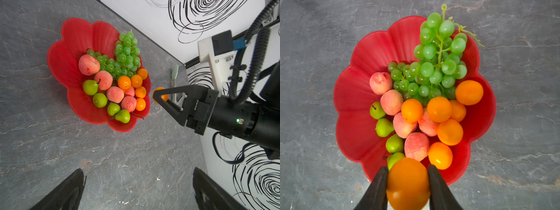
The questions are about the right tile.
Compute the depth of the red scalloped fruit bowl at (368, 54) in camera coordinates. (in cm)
21 cm

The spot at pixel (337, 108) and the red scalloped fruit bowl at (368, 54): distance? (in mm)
108 mm

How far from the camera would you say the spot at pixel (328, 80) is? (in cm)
27 cm

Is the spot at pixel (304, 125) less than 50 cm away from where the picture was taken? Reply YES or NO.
YES

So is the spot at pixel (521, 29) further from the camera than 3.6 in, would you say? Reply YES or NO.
YES

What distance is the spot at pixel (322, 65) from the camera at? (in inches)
11 in

